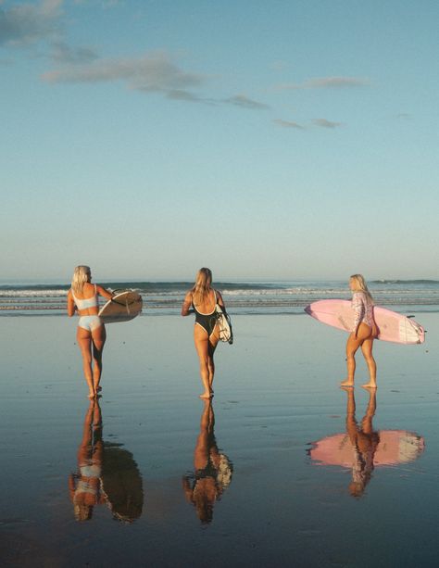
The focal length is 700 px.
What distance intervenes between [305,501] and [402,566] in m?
1.18

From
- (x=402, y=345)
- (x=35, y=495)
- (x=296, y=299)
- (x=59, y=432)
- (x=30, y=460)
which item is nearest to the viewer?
(x=35, y=495)

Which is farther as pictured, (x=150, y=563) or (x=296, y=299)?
(x=296, y=299)

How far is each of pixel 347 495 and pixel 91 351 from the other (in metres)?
5.83

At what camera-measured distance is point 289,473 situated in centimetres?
588

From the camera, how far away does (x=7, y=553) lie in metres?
4.11

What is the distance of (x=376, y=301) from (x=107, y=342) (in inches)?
1033

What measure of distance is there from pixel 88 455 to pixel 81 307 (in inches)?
168

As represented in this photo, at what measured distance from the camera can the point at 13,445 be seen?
22.3ft

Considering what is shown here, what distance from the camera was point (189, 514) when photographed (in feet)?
15.8

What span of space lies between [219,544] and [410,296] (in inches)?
1761

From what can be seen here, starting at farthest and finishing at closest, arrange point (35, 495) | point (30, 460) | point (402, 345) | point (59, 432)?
point (402, 345), point (59, 432), point (30, 460), point (35, 495)

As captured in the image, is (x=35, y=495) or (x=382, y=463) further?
(x=382, y=463)

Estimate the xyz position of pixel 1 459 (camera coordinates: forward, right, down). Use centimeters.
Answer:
(623, -195, 157)

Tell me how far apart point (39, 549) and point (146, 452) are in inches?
95.4

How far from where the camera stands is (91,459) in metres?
6.28

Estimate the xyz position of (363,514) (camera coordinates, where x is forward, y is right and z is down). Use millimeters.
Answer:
(4824, 998, 1599)

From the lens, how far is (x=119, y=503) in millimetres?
5051

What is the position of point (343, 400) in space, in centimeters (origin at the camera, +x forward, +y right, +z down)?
(953, 169, 160)

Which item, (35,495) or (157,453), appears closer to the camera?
(35,495)

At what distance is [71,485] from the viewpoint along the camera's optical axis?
546 centimetres

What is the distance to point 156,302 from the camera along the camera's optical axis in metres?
34.1

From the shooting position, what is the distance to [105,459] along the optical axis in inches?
247
